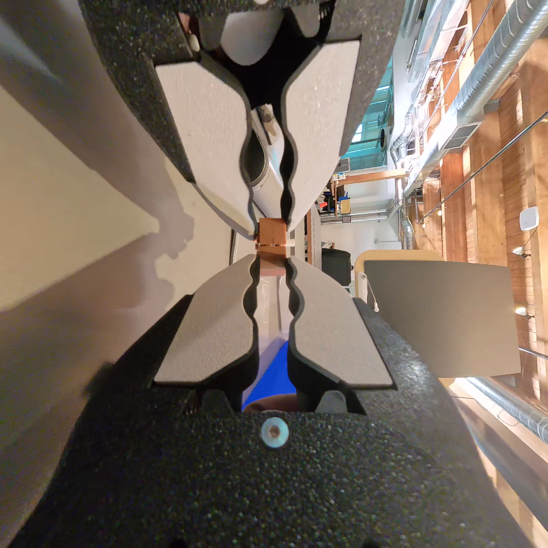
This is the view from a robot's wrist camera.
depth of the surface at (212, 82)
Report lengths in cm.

7.6cm

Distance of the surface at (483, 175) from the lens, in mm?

3830mm

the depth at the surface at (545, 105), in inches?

104.1in

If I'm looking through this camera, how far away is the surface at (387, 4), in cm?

7.1cm

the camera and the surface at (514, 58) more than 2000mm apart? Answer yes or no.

yes

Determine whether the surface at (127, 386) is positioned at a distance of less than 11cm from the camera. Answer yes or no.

yes

